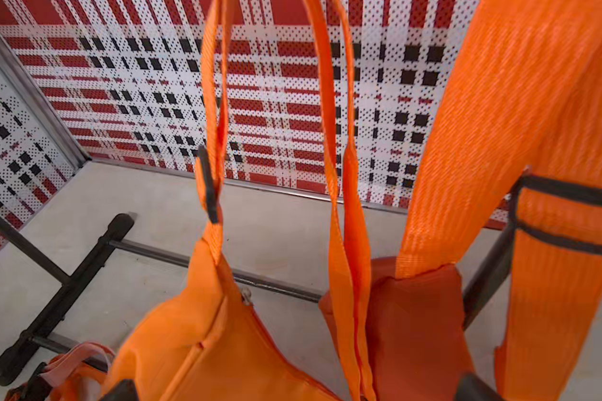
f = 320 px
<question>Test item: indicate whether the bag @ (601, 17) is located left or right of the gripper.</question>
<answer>right</answer>
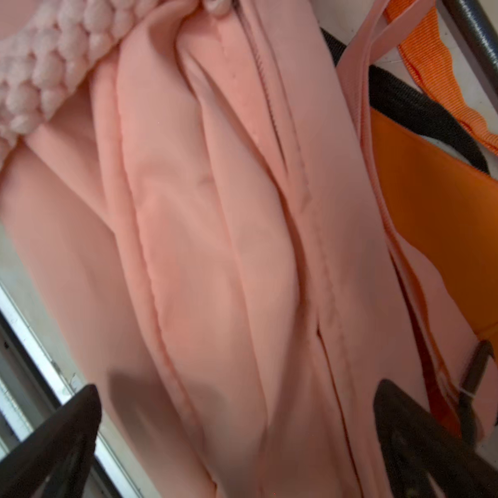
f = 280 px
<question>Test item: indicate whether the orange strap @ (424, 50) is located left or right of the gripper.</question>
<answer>right</answer>
